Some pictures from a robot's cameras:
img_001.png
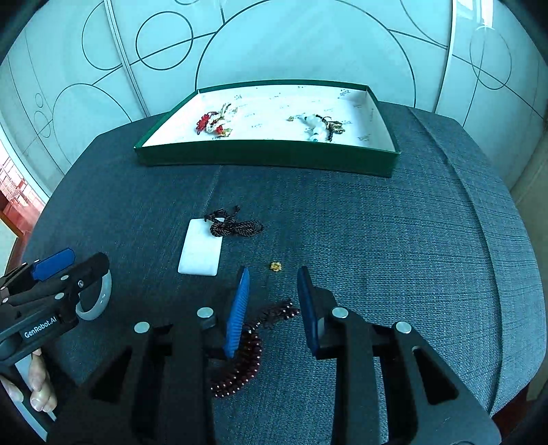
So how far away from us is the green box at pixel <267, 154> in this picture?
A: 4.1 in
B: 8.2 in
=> B
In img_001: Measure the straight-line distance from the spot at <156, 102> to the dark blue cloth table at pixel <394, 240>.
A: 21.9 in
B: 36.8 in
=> A
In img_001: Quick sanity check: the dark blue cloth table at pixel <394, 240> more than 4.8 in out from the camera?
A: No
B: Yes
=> B
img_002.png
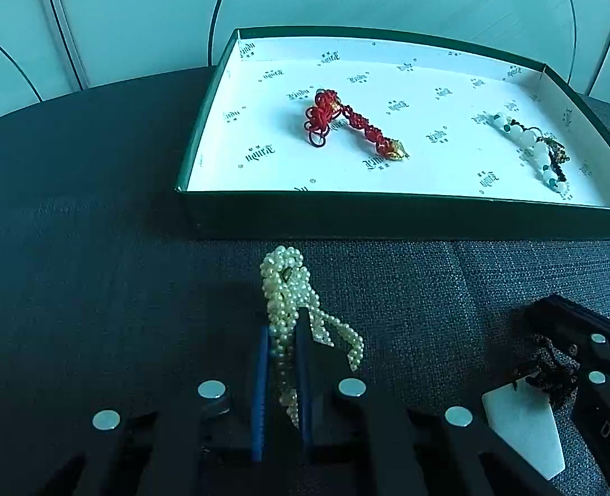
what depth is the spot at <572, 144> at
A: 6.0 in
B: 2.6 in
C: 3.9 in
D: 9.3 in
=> D
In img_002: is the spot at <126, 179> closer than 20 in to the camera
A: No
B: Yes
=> B
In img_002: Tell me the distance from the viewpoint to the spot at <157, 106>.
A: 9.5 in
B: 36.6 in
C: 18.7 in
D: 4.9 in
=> A
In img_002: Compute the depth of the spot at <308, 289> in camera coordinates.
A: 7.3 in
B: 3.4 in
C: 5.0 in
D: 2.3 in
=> C
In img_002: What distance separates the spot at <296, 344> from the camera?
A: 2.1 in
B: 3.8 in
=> B
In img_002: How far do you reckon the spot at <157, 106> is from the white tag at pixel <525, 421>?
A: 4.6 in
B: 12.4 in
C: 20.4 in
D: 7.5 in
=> B
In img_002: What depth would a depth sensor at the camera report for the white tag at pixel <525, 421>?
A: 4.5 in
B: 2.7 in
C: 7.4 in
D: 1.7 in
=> A
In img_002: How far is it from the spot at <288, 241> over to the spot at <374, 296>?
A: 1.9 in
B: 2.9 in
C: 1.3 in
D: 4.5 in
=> A
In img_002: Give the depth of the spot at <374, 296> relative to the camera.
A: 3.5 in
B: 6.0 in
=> B
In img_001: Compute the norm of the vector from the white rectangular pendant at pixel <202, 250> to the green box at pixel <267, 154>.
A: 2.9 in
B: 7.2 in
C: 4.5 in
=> C
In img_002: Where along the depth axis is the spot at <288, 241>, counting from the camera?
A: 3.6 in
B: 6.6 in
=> B
